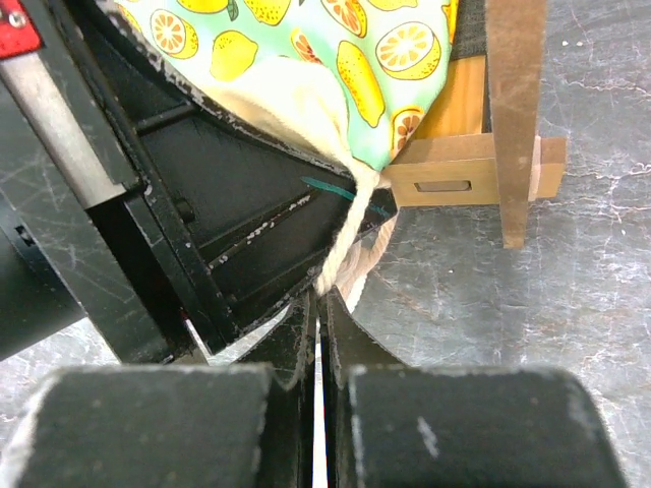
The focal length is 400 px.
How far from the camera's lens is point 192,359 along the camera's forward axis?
0.10 metres

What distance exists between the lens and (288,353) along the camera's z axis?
8.5cm

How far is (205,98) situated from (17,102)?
0.04 m

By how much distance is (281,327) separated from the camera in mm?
102

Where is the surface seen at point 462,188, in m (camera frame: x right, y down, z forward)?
(0.056, -0.023, 0.161)

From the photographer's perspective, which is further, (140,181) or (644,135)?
(644,135)

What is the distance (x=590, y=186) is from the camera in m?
0.20

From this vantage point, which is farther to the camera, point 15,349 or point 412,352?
point 412,352

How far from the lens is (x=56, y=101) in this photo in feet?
0.24

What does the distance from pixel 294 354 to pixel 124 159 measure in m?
0.05

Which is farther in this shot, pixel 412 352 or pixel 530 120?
pixel 412 352

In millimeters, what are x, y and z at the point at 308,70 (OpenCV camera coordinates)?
(-5, -56, 128)

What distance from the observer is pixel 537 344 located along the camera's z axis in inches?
7.82

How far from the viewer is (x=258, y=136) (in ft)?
0.37

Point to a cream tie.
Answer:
(347,239)

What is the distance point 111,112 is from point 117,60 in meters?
0.02

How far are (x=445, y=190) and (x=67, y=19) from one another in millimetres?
136

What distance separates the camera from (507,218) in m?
0.16
